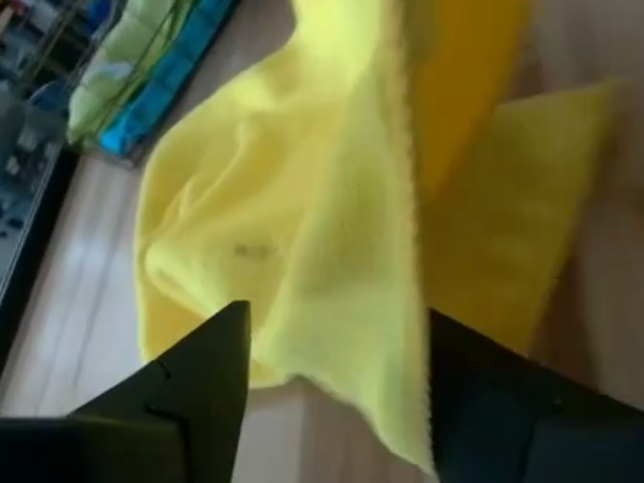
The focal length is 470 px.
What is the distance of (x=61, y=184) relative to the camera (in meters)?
0.426

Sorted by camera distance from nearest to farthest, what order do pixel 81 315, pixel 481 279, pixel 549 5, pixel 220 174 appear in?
pixel 481 279 < pixel 549 5 < pixel 220 174 < pixel 81 315

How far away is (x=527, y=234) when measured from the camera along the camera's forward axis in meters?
0.129

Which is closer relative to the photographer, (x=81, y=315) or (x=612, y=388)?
(x=612, y=388)

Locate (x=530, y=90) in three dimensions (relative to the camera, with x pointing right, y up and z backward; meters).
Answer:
(0.065, 0.048, -0.152)

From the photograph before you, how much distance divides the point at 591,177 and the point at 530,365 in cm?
7.5

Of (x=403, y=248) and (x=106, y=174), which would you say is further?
(x=106, y=174)

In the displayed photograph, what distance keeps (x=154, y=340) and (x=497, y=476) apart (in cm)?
15.7

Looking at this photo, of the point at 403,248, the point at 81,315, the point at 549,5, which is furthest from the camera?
the point at 81,315

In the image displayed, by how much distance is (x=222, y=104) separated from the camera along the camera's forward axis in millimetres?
220

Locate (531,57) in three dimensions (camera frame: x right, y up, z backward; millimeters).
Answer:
(68, 60, -157)

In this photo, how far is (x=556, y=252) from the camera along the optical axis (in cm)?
12.4

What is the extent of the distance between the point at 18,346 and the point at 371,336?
14.48 inches

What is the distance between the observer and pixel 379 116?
3.54 inches

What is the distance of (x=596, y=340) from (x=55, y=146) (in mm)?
476

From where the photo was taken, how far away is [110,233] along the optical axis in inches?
12.76

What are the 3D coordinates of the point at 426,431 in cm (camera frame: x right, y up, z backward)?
(1.9, -3.6, -8.9)

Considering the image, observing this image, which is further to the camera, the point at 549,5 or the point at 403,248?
the point at 549,5

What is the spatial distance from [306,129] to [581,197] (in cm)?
9.8

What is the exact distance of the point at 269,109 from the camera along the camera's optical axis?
19.9 cm

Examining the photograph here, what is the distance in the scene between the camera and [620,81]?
13.5 centimetres

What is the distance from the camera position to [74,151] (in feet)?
1.455

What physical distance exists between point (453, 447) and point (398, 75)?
0.216 ft
